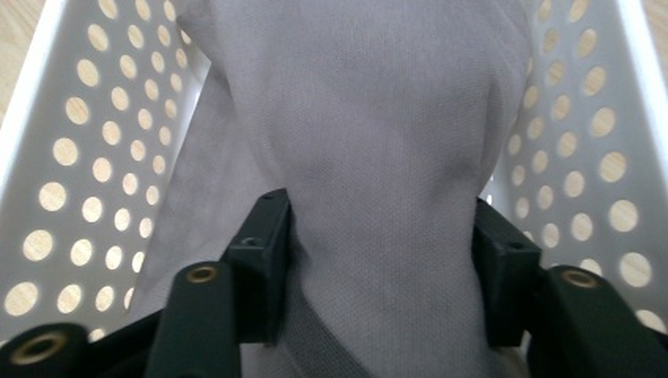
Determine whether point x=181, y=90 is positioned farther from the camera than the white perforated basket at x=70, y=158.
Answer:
Yes
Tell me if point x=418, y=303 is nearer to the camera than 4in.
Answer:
Yes
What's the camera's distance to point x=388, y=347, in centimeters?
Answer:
7.3
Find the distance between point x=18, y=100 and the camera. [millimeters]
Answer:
92
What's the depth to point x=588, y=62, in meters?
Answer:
0.107
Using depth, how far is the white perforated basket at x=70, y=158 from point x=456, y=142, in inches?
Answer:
4.5
